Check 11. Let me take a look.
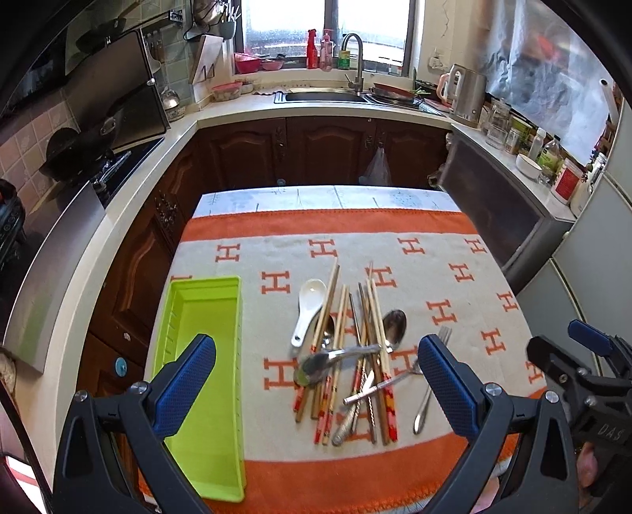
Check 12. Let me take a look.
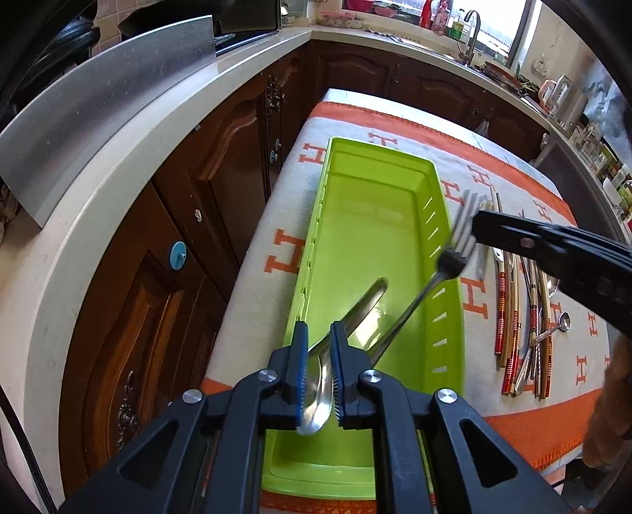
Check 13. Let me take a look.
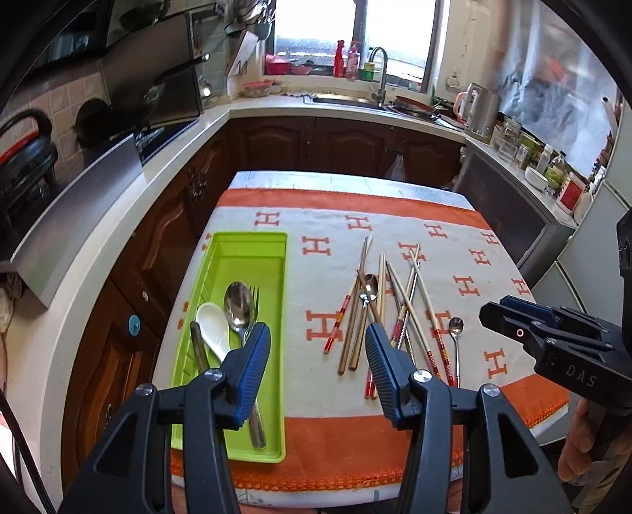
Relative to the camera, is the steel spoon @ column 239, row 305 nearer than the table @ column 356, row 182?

yes

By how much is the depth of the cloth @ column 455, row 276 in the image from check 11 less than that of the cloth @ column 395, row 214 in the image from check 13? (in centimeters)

9.3cm

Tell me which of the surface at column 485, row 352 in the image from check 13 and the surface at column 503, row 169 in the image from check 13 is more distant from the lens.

the surface at column 503, row 169 in the image from check 13

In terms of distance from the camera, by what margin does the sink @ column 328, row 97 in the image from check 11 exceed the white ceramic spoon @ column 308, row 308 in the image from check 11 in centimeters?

approx. 58.0cm

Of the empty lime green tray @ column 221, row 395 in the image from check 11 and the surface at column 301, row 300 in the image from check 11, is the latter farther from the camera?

yes

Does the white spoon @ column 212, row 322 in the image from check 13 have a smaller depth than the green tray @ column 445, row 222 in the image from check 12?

no

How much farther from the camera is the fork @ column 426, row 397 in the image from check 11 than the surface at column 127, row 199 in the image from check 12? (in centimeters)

13.0cm

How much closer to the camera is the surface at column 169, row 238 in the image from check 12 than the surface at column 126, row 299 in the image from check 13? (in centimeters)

7.4cm

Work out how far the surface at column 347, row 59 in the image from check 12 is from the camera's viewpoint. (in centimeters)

approx. 63.3cm

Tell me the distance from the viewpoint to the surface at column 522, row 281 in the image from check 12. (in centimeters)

approx. 22.4cm

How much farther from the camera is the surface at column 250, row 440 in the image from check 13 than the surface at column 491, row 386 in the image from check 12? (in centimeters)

4.2cm

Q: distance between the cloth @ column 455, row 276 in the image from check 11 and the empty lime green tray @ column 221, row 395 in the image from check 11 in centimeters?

approx. 44.1cm

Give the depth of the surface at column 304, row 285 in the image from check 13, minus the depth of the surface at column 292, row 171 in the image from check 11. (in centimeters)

-63.2cm

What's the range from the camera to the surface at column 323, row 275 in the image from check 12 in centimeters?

approx. 20.4cm

